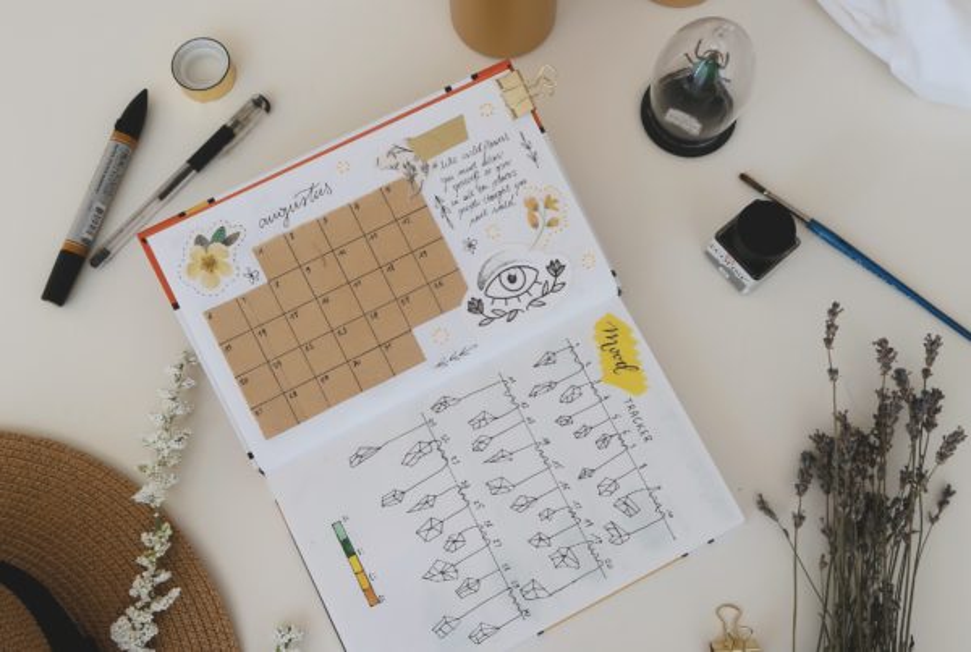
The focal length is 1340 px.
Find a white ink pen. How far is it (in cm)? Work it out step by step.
Location: (185, 173)
Opposite edges: (91, 264), (266, 99)
Apparent size = sqrt((266 - 91)^2 + (264 - 99)^2) = 241 px
True size: about 14.1 cm
Depth = focal length * true size / apparent size = 1340 * 14.1 / 241 = 78.4 cm
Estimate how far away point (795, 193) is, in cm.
79.7
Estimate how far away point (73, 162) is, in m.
0.79
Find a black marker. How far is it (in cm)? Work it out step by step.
Location: (97, 199)
Opposite edges: (50, 301), (146, 91)
Apparent size = sqrt((146 - 50)^2 + (301 - 91)^2) = 231 px
True size: about 13.4 cm
Depth = focal length * true size / apparent size = 1340 * 13.4 / 231 = 77.7 cm
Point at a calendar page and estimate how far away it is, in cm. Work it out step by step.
Location: (377, 264)
Opposite edges: (199, 351), (565, 180)
Apparent size = sqrt((565 - 199)^2 + (351 - 180)^2) = 404 px
True size: about 22.7 cm
Depth = focal length * true size / apparent size = 1340 * 22.7 / 404 = 75.3 cm
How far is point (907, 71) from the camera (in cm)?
79.4
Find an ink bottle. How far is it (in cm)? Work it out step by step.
Location: (753, 243)
Opposite edges: (722, 275), (787, 211)
Apparent size = sqrt((787 - 722)^2 + (275 - 211)^2) = 91 px
True size: about 5.1 cm
Depth = focal length * true size / apparent size = 1340 * 5.1 / 91 = 75.1 cm
